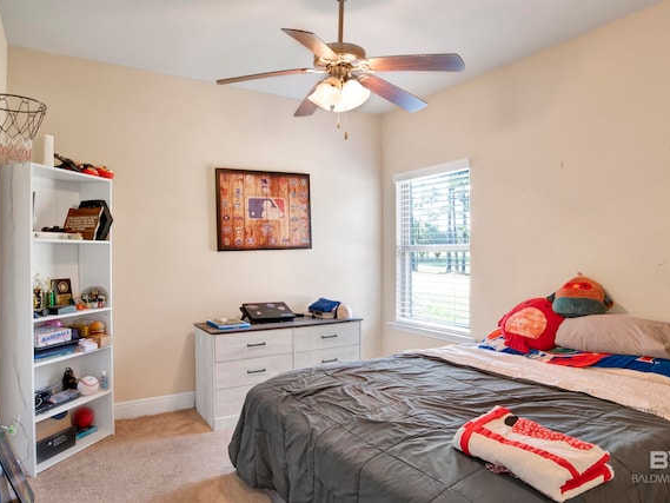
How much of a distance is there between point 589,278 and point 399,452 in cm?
192

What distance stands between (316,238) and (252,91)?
4.53 feet

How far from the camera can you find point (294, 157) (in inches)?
161

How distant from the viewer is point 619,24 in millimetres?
2596

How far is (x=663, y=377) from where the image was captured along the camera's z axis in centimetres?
197

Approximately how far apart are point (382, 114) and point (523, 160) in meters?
1.76

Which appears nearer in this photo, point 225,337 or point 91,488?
point 91,488

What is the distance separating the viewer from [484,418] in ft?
4.89

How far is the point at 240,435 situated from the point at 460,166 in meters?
2.59

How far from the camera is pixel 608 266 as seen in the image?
2.67 m

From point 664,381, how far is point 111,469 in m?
2.87

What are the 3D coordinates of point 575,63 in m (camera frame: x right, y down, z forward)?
(1.53, -1.20, 2.84)

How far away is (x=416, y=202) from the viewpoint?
166 inches

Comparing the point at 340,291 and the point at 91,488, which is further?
the point at 340,291

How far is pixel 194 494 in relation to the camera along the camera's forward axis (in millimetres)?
2324

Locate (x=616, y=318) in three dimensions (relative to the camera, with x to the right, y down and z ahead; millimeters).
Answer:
(1503, 358, 2366)

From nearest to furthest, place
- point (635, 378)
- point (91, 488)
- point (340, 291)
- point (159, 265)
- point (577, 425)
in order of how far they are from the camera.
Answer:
1. point (577, 425)
2. point (635, 378)
3. point (91, 488)
4. point (159, 265)
5. point (340, 291)

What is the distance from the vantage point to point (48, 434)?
2.73 meters

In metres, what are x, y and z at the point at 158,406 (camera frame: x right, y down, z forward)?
(-1.34, 1.18, 3.51)

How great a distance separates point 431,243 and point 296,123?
1.62 m

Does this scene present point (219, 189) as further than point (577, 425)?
Yes

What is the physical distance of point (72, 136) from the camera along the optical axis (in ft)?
10.6

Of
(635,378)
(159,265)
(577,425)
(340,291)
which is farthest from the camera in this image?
(340,291)
